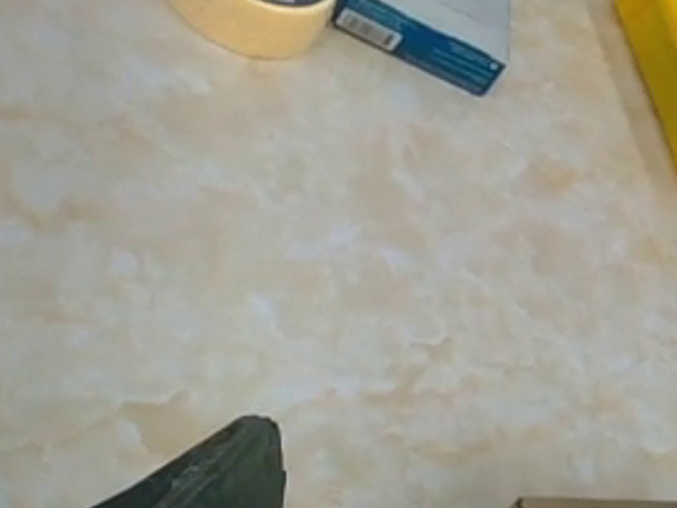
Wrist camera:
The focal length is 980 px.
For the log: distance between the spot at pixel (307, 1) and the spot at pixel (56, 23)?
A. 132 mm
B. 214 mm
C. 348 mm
A. 132 mm
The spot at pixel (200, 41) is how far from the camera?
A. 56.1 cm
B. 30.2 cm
A. 56.1 cm
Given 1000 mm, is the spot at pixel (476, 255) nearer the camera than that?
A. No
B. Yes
B. Yes
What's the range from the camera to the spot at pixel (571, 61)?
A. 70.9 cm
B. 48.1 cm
A. 70.9 cm
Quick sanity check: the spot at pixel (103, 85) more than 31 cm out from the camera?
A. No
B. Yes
B. Yes
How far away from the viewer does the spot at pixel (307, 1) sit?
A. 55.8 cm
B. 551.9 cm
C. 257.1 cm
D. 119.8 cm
A. 55.8 cm
